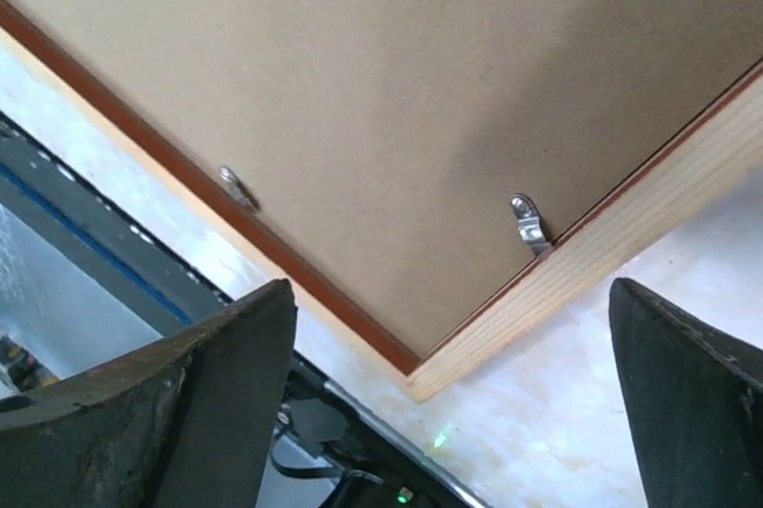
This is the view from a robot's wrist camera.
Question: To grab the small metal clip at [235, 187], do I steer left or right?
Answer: left

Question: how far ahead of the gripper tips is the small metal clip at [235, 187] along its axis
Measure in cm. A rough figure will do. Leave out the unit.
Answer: 9

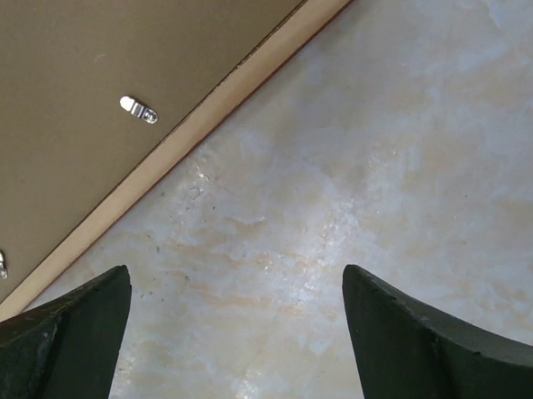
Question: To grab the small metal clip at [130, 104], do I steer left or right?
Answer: left

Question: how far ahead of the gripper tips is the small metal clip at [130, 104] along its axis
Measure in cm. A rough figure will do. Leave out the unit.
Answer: 13

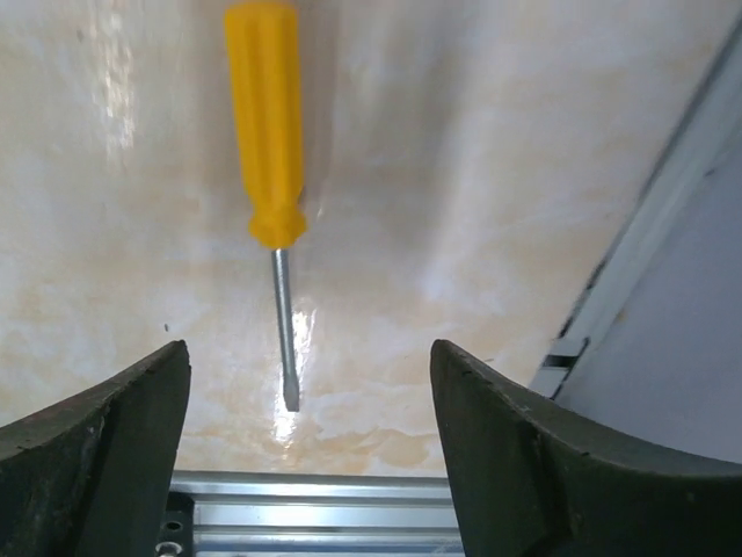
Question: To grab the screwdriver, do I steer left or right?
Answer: left

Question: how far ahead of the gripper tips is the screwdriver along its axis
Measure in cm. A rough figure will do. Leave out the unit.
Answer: 4

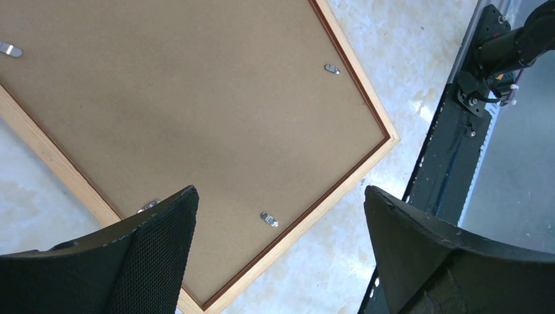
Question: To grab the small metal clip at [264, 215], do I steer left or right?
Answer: left

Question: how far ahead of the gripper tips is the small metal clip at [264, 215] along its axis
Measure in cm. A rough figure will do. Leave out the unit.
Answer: 7

